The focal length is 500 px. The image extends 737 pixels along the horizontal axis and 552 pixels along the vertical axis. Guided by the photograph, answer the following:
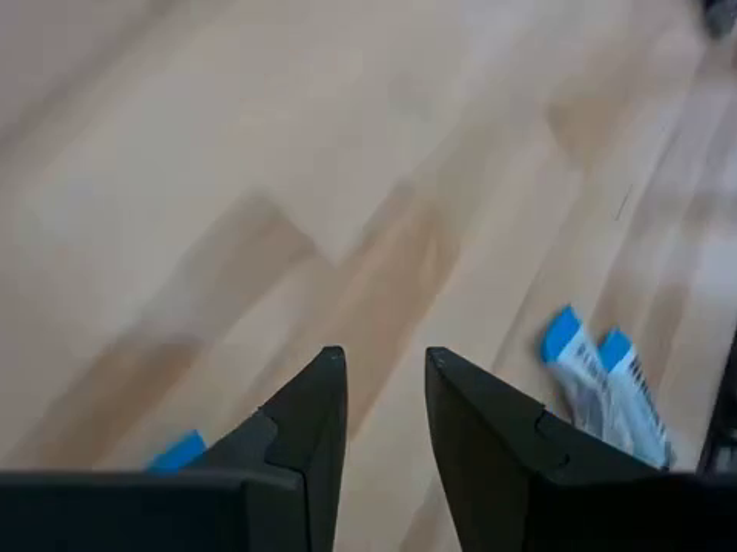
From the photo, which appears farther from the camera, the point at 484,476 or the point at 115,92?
the point at 115,92

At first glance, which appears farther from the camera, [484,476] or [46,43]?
[46,43]

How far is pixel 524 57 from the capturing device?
9.83 inches

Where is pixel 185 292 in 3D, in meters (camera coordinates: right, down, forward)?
(-0.056, 0.005, 0.149)

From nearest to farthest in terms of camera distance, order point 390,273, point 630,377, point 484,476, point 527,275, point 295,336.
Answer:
point 484,476 → point 295,336 → point 390,273 → point 527,275 → point 630,377

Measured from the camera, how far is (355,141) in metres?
0.189

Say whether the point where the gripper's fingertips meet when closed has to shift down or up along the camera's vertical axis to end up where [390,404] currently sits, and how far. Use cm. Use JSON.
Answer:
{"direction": "down", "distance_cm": 2.9}

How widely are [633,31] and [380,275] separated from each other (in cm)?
24.8

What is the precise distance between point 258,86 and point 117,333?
0.093 metres

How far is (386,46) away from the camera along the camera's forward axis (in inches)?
7.88

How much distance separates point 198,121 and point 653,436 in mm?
266

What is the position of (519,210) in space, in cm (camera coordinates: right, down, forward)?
(7.1, -3.1, 23.9)

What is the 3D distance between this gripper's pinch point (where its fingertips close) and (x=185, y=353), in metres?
0.071

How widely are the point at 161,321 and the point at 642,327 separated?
0.265 metres

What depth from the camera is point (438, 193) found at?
210 mm

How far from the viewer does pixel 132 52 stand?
0.475 ft

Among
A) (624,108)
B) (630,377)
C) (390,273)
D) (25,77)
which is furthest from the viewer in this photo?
(624,108)

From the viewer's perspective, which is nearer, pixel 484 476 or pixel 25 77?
pixel 484 476

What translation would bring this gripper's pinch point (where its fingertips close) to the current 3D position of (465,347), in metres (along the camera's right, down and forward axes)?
(0.037, 0.010, 0.104)

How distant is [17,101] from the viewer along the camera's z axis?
0.127 metres

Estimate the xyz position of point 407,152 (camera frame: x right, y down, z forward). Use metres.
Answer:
(0.015, -0.050, 0.203)

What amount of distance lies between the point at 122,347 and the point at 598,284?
23.5 centimetres

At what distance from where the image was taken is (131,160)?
0.468 ft

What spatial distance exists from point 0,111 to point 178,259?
0.060 metres

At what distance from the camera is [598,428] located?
0.240 meters

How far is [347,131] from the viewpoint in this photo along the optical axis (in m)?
0.187

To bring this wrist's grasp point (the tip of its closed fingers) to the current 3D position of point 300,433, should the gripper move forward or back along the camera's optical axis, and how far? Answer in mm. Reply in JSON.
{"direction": "back", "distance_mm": 43}
